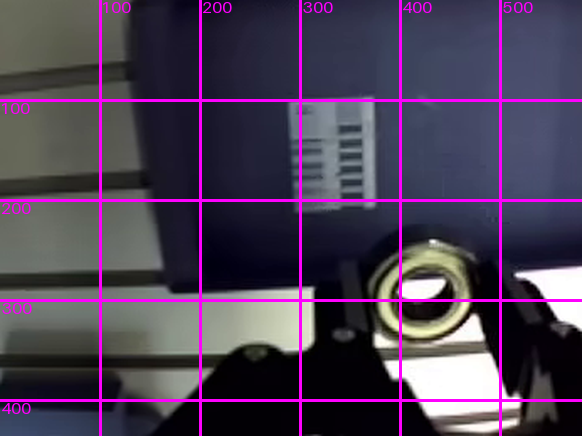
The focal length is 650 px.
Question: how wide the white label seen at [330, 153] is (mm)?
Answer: 37 mm

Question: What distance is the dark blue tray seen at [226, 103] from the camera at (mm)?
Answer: 266 mm

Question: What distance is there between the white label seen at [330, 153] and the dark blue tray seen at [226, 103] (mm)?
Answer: 49 mm

